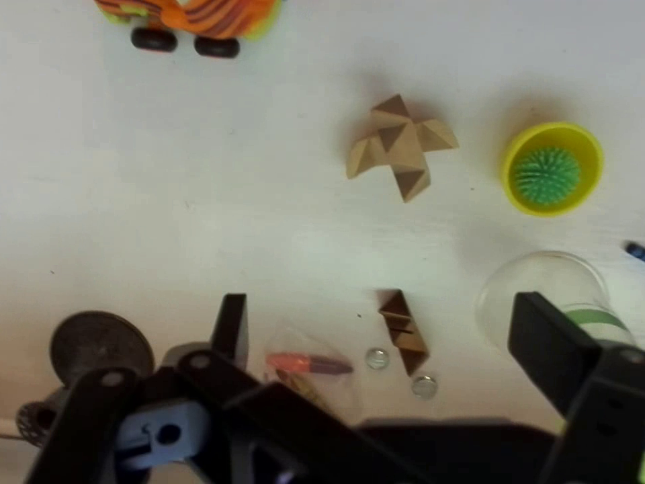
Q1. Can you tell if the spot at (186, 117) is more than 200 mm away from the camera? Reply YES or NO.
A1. YES

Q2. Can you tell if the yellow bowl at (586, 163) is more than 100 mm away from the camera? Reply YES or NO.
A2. YES

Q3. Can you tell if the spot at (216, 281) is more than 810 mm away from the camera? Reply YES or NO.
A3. NO

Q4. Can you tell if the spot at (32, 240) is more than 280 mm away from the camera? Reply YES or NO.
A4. YES

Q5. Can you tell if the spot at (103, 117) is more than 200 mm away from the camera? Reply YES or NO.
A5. YES

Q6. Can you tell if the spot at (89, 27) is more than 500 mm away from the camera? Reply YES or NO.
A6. NO

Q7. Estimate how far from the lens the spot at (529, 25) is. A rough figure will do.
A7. The spot at (529, 25) sits about 325 mm away.

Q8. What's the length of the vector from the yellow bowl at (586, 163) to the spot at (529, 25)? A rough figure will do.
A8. I'd say 95 mm.

